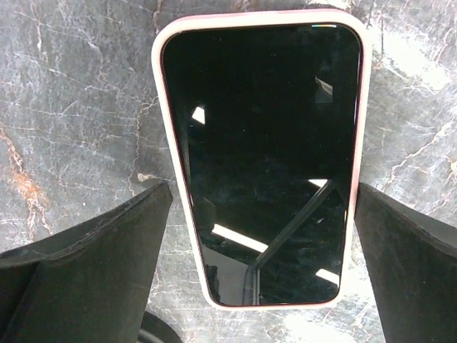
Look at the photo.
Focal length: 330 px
Operator: Do you know how far the fingertips are from the phone at (262, 91) in mm? Format: JSON
Robot: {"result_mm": 50}
